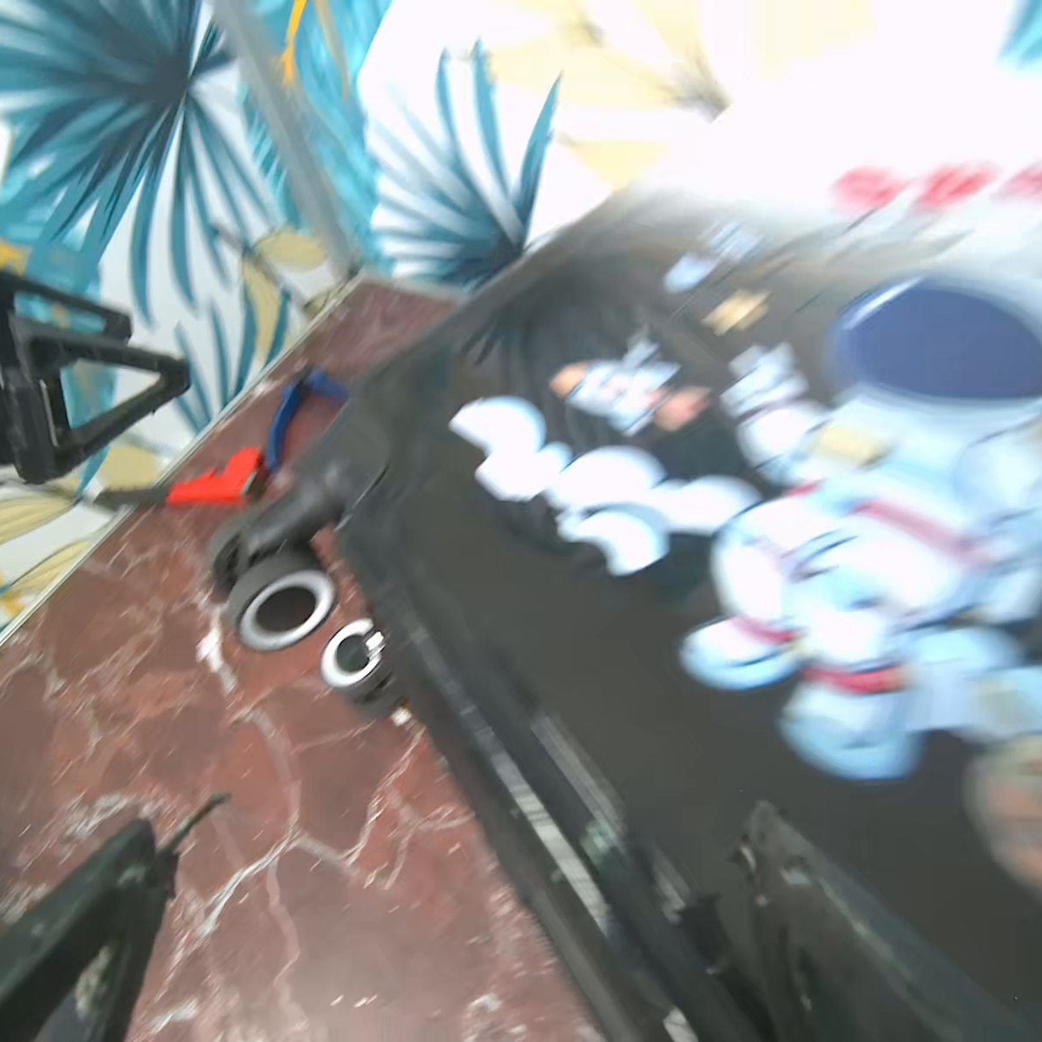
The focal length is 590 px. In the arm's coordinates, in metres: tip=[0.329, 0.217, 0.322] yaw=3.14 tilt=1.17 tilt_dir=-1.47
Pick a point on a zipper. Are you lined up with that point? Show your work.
Zipper: at (554, 836)
Where the gripper would land if lowered vertically: (520, 922)
Gap right in the picture ≈ 0.011 m
Gap up in the picture ≈ 0.019 m
Picture right, in the arm's axes = (cos(yaw), sin(yaw)) = (cos(3.14), sin(3.14)) = (-1.000, 0.002)
Picture up, in the arm's axes = (-sin(yaw), cos(yaw)) = (-0.002, -1.000)
Move = gap right × picture right + gap up × picture up = 0.011 × (-1.000, 0.002) + 0.019 × (-0.002, -1.000) = (-0.011, -0.019) m
Goal = tip + move = (0.329, 0.217) + (-0.011, -0.019) = (0.318, 0.198) m
Distance to move = √((-0.011)² + (-0.019)²) = 0.022 m
Lined up (within 0.02 m)? 0.022 ≥ 0.02, so no
